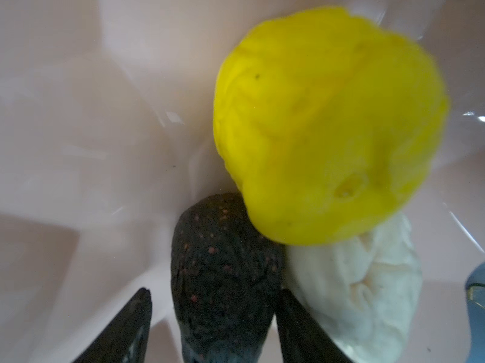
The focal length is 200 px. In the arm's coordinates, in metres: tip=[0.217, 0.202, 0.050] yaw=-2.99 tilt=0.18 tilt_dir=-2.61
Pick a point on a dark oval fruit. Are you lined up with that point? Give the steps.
Dark oval fruit: pixel (220, 267)
Spot straight below the gripper: (212, 298)
Offset right in the image ~ 0.001 m
Offset up in the image ~ 0.027 m
Image right, in the arm's axes = (cos(yaw), sin(yaw)) = (cos(-2.99), sin(-2.99)) = (-0.989, -0.151)
Image up, in the arm's axes = (-sin(yaw), cos(yaw)) = (0.151, -0.989)
Move = offset right * image right + offset up * image up = 0.001 * (-0.989, -0.151) + 0.027 * (0.151, -0.989) = (0.003, -0.027) m
New position = tip + move = (0.217, 0.202) + (0.003, -0.027) = (0.220, 0.175) m
Distance to move = sqrt(0.003**2 + (-0.027)**2) = 0.027 m
Lined up (within 0.02 m)? 0.027 >= 0.02, so no
